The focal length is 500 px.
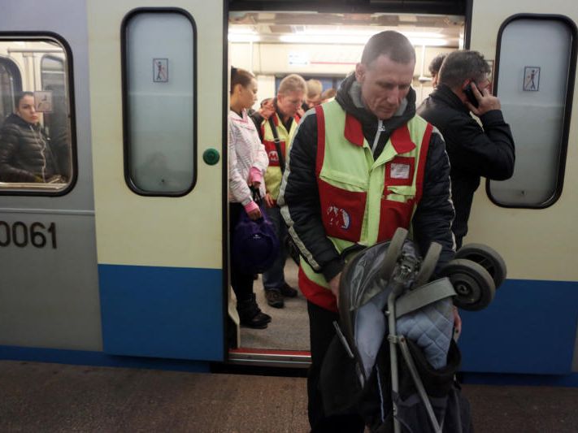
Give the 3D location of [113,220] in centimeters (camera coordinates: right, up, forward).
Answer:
(-102, -2, 293)

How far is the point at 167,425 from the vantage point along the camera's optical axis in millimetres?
2660

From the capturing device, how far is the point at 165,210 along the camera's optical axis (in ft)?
9.52

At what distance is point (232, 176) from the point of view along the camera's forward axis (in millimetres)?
3313

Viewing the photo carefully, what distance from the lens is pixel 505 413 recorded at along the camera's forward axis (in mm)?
2819

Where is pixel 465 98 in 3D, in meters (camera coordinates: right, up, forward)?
(0.80, 0.53, 2.27)

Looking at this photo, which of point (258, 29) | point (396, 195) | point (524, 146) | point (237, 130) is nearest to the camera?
point (396, 195)

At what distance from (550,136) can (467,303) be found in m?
1.67

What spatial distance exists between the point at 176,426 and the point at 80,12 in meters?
2.31

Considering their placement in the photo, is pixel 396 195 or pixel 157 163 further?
pixel 157 163

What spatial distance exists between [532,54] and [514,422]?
1.99 m

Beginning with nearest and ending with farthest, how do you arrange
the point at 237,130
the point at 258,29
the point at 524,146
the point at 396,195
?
the point at 396,195 → the point at 524,146 → the point at 237,130 → the point at 258,29

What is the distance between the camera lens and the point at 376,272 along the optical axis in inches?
63.5

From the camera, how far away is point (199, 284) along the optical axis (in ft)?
9.68

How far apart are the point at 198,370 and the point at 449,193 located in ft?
6.62

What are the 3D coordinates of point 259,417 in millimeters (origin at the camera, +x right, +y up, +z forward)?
(-159, -1092, 2736)

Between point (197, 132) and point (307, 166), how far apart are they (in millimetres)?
1151

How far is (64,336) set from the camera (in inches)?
124

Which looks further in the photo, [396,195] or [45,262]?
[45,262]

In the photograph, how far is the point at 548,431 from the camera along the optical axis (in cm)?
268

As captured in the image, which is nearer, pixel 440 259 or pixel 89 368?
pixel 440 259

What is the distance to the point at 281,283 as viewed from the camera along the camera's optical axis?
4.41 m

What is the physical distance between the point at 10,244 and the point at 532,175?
3077 mm
